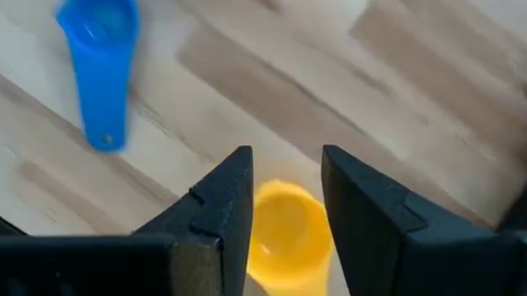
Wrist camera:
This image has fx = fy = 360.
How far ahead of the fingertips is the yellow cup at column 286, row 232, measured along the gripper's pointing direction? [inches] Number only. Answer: 5.4
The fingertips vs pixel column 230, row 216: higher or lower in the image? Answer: higher
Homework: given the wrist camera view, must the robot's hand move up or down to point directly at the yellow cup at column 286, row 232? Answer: down
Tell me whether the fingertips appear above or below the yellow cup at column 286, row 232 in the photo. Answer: above
